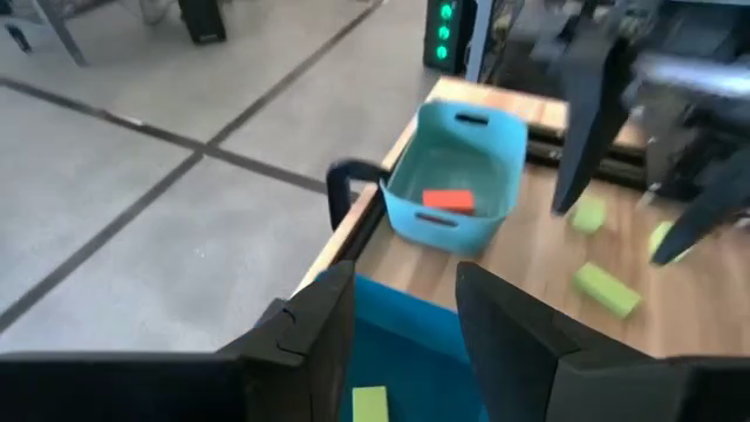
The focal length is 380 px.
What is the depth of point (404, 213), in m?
0.421
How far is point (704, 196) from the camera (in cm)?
19.5
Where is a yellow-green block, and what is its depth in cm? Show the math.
Pixel: (594, 280)
Opposite edges: (598, 301), (614, 278)
Size in pixels = √((614 − 598)² + (301 − 278)²) = 28 px
Real size ≈ 3.1 cm
Depth = focal length × real size / size in pixels = 380 × 3.1 / 28 = 42.1 cm
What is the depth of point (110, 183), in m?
1.832
